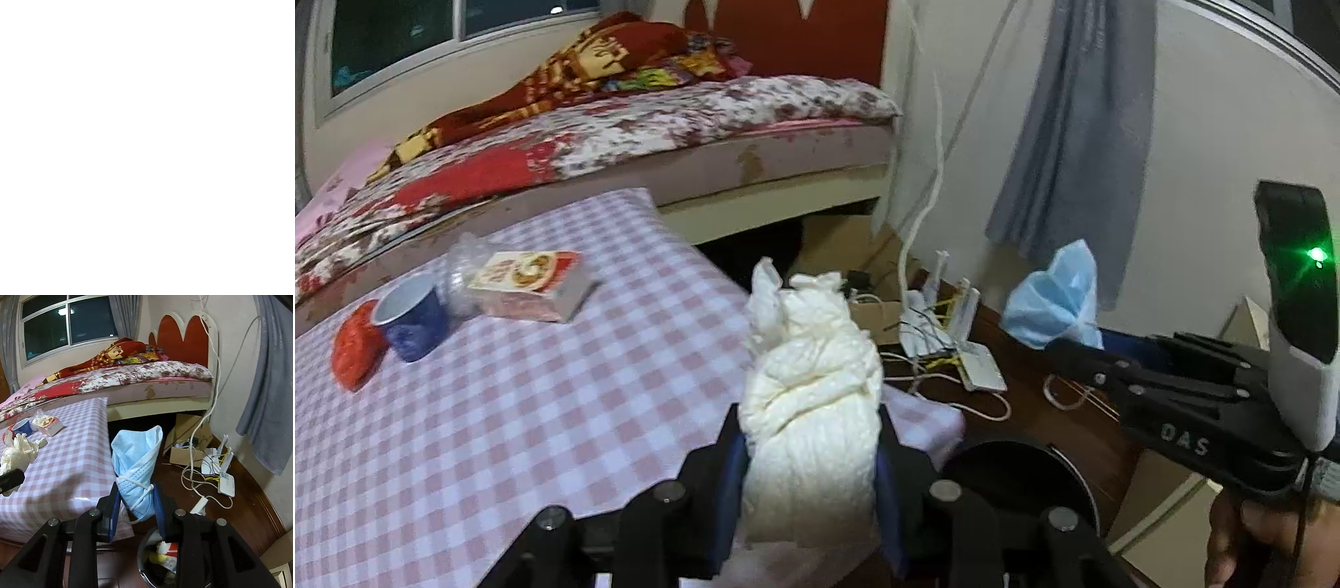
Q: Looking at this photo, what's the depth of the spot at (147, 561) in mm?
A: Around 330 mm.
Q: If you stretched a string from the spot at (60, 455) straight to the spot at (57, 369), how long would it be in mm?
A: Around 2014 mm.
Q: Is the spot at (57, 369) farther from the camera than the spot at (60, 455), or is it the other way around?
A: The spot at (57, 369).
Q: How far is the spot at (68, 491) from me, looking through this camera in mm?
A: Around 181 mm.
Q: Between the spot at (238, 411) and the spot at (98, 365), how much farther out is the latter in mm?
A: Around 594 mm.
